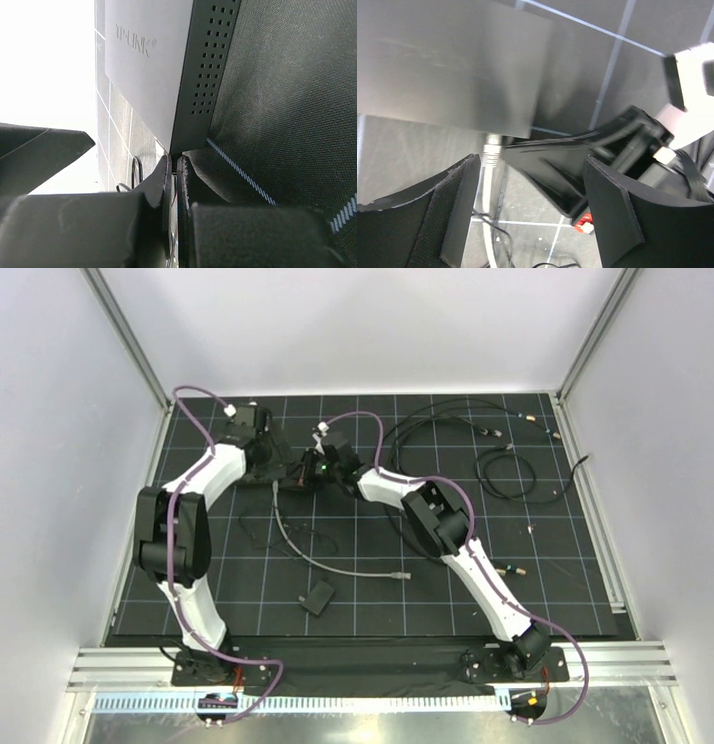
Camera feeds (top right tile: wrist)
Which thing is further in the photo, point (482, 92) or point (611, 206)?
point (482, 92)

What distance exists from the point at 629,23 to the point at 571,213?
0.630ft

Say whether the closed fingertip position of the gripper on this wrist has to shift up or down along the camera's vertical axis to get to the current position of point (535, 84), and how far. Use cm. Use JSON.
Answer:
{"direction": "up", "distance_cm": 6.1}

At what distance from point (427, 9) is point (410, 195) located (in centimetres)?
13.3

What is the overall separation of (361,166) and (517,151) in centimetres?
13.5

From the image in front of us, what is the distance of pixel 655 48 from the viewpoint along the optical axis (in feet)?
0.767

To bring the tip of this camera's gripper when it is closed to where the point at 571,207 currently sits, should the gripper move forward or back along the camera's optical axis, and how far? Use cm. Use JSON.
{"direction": "forward", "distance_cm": 2.8}

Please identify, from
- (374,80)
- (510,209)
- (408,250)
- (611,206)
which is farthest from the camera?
(510,209)

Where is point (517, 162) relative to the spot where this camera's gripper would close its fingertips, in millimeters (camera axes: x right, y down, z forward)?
(-13, 6, 44)

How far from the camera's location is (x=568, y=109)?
0.737ft

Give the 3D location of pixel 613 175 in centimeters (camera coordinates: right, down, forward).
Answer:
(3.8, 2.0, 10.7)

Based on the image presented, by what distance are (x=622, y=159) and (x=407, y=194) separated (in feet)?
0.412

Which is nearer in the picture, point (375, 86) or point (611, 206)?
point (611, 206)

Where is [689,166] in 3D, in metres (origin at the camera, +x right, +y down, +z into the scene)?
(0.106, 0.022, 0.150)

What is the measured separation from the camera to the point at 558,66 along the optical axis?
21.1 centimetres

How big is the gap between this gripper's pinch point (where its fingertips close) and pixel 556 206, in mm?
57

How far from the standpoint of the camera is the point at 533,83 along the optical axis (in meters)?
0.184

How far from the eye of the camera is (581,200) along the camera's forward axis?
6.76 inches

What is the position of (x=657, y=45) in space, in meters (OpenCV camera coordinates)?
(0.131, -0.097, 0.234)

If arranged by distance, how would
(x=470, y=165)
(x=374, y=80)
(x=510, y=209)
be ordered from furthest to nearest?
1. (x=510, y=209)
2. (x=374, y=80)
3. (x=470, y=165)

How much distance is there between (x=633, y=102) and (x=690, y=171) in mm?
112

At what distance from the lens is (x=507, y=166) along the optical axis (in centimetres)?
22.3

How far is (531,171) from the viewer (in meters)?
0.191

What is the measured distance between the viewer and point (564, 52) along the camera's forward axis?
209 mm

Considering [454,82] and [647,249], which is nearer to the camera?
[647,249]

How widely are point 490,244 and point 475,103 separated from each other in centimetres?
15.8

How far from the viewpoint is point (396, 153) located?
0.628 ft
